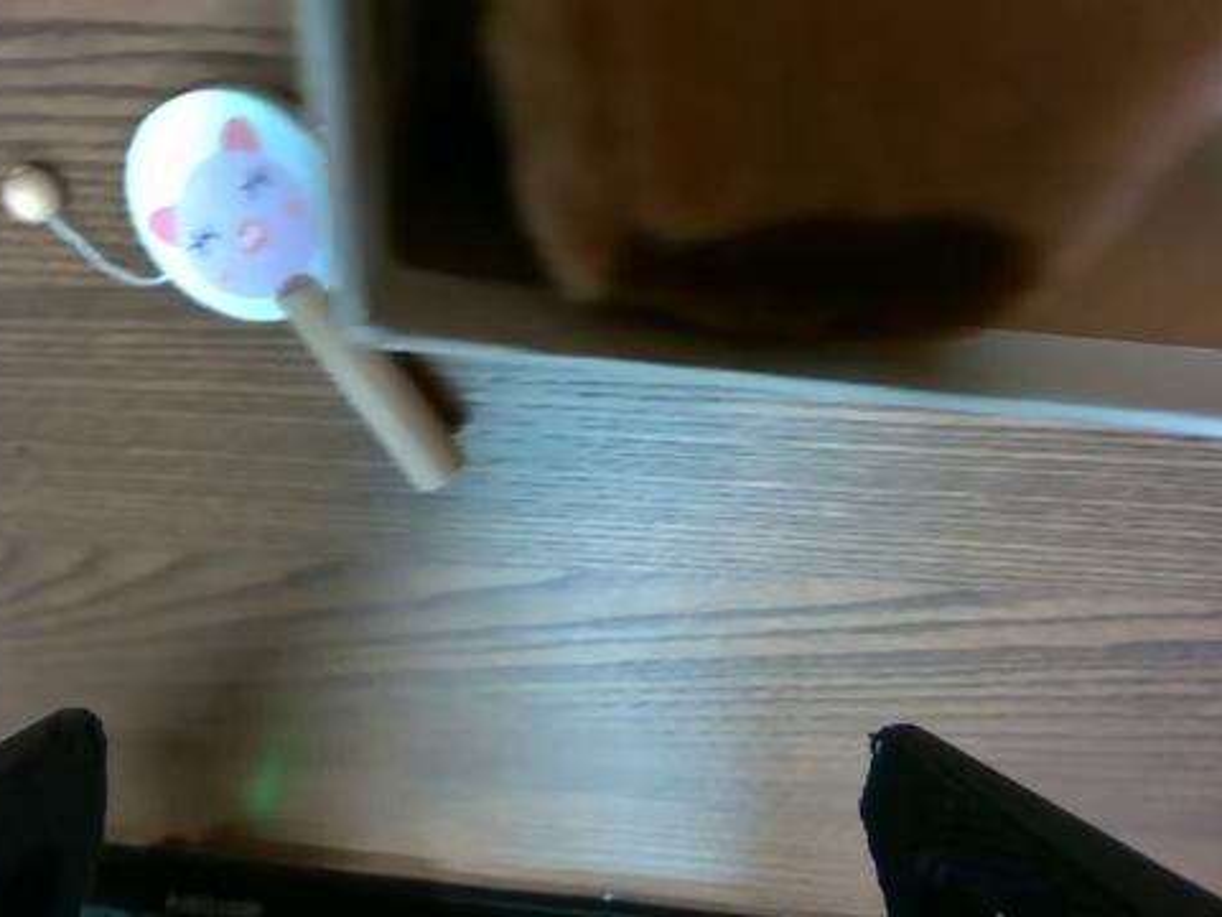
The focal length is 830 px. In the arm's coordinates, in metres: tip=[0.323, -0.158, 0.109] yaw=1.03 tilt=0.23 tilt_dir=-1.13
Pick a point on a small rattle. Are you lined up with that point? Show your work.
Small rattle: pixel (227, 207)
Where the gripper would land: (559, 301)
Offset right in the image ≈ -0.070 m
Offset up in the image ≈ 0.021 m
Image right, in the arm's axes = (cos(yaw), sin(yaw)) = (cos(1.03), sin(1.03)) = (0.515, 0.857)
Image up, in the arm's axes = (-sin(yaw), cos(yaw)) = (-0.857, 0.515)
Move = offset right × image right + offset up × image up = -0.070 × (0.515, 0.857) + 0.021 × (-0.857, 0.515) = (-0.054, -0.049) m
Target = tip + move = (0.323, -0.158) + (-0.054, -0.049) = (0.269, -0.207) m
Length of the move = √((-0.054)² + (-0.049)²) = 0.073 m
Lined up (within 0.02 m)? 0.073 ≥ 0.02, so no
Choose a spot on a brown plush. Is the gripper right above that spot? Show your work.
Brown plush: pixel (823, 154)
Where the gripper would land: (559, 301)
Offset right in the image ≈ 0.024 m
Offset up in the image ≈ 0.066 m
Image right, in the arm's axes = (cos(yaw), sin(yaw)) = (cos(1.03), sin(1.03)) = (0.515, 0.857)
Image up, in the arm's axes = (-sin(yaw), cos(yaw)) = (-0.857, 0.515)
Move = offset right × image right + offset up × image up = 0.024 × (0.515, 0.857) + 0.066 × (-0.857, 0.515) = (-0.044, 0.055) m
Target = tip + move = (0.323, -0.158) + (-0.044, 0.055) = (0.279, -0.103) m
Length of the move = √((-0.044)² + 0.055²) = 0.070 m
Lined up (within 0.02 m)? 0.070 ≥ 0.02, so no
